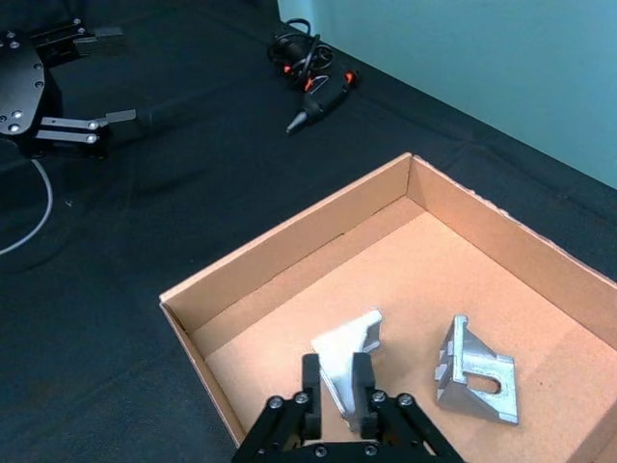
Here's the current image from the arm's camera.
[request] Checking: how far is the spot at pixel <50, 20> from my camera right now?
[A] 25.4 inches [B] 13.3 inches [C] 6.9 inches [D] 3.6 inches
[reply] A
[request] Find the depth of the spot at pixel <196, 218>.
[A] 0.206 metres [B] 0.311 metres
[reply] B
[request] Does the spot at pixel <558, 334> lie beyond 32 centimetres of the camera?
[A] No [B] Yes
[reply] A
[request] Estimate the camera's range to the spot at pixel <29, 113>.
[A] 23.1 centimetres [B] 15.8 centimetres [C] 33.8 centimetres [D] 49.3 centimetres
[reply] A
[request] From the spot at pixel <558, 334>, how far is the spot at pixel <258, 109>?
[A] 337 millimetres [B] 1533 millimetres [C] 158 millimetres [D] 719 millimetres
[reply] A
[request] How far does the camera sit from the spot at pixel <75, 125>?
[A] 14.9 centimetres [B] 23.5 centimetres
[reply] B
